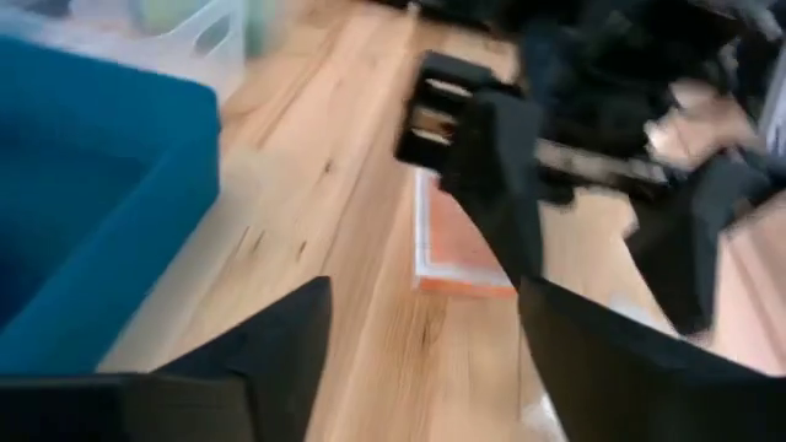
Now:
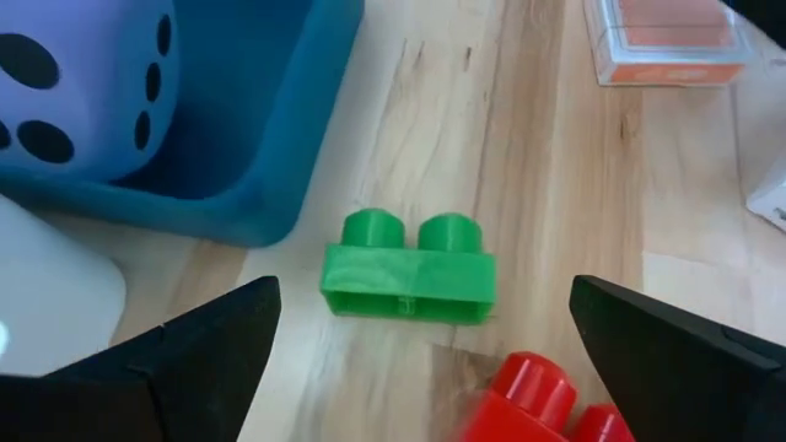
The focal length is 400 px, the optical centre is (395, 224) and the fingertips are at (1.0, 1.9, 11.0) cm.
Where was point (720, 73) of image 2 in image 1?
[503, 294]
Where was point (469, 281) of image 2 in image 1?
out of view
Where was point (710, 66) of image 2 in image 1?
[494, 289]
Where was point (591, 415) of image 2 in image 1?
out of view
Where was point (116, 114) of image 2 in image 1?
out of view
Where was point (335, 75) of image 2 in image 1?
[173, 241]
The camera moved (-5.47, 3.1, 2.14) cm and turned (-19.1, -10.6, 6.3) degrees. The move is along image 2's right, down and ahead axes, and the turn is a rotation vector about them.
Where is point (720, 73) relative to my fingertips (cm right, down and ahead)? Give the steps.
Same point in image 1: (503, 294)
Lens distortion: small
Without the rotation = (503, 294) rotated by (19.1, 10.6, -6.3) degrees = (589, 142)
Shift in x = 589 − 720 = -131 px
Pixels from centre = 589 − 395 = 194 px
Depth = (focal length × move right − pixels from centre × move ahead) ÷ shift = (400 × (-5.47) − 194 × 2.14) ÷ (-131) = (-2188 − 415.16) ÷ (-131) = -2603.16 ÷ (-131) = 19.9 cm
Right of the camera ≈ 16.4 cm
Down from the camera ≈ -7.6 cm
From the fingertips = (right, down, depth) − fingertips = (16.4, -7.6, 19.9) − (1.0, 1.9, 11.0) = (15.4, -9.5, 8.9) cm
If I closed now, would that point be between the fingertips? no
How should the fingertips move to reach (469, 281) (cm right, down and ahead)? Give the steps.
Same point in image 1: out of view, so can't triangulate
Depth ≈ 14.3 cm
Right of the camera = (x − centre x) × depth ÷ focal length = (469 − 395) × 14.3 ÷ 400 = 2.6 cm
Down from the camera = (y − centre y) × depth ÷ focal length = (281 − 224) × 14.3 ÷ 400 = 2.0 cm
From the fingertips = (right, down, depth) − fingertips = (2.6, 2.0, 14.3) − (1.0, 1.9, 11.0) = (1.6, 0.1, 3.3) cm
If I closed now, would that point be between the fingertips? no
